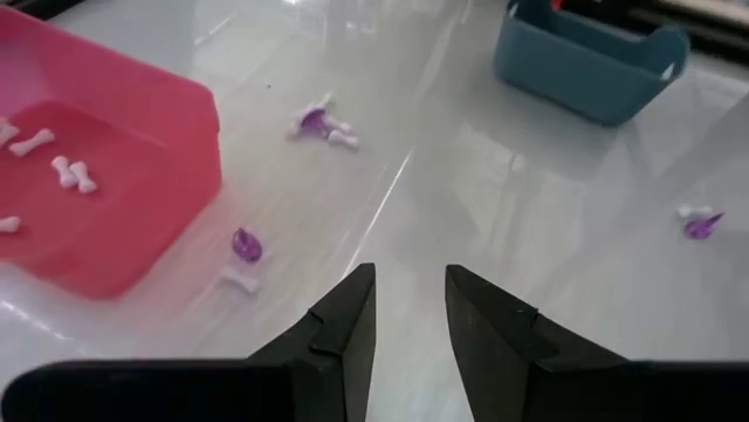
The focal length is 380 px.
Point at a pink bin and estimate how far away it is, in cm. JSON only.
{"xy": [129, 115], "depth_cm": 26.0}
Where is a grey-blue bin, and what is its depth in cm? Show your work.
Location: (602, 70)
Endpoints: (496, 44), (670, 83)
Apparent size = √((670 - 496)² + (83 - 44)²) = 178 px
Real size ≈ 14.1 cm
Depth = focal length × real size / apparent size = 380 × 14.1 / 178 = 30.1 cm
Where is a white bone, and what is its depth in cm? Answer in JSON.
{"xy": [42, 138], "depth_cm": 25.7}
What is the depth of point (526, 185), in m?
0.293
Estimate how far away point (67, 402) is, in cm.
3.6
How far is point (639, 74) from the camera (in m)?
0.293
